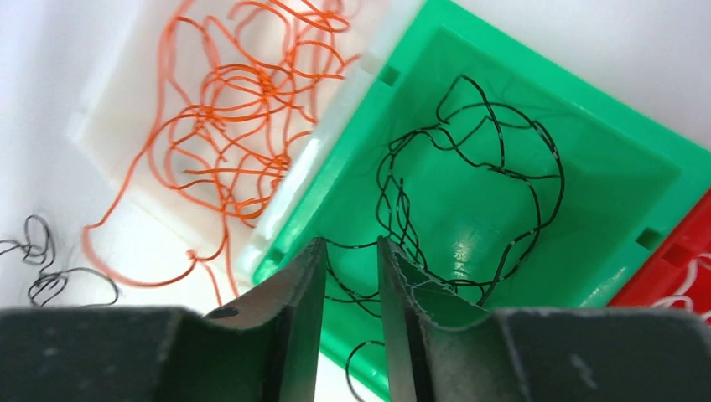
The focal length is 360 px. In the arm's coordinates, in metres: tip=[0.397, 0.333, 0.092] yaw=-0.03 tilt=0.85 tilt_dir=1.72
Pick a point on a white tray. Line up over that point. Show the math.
White tray: pixel (117, 92)
Where the gripper would land: (376, 223)
Offset right in the picture ~ -0.189 m
Offset up in the picture ~ 0.090 m
Picture right, in the arm's axes = (cos(yaw), sin(yaw)) = (cos(-0.03), sin(-0.03)) = (1.000, -0.030)
Picture up, in the arm's axes = (-sin(yaw), cos(yaw)) = (0.030, 1.000)
Move = offset right * picture right + offset up * picture up = -0.189 * (1.000, -0.030) + 0.090 * (0.030, 1.000) = (-0.186, 0.096) m
Target = tip + move = (0.397, 0.333) + (-0.186, 0.096) = (0.211, 0.429) m
Length of the move = sqrt((-0.186)**2 + 0.096**2) = 0.209 m
Already lined up (within 0.02 m)? 0.209 >= 0.02, so no
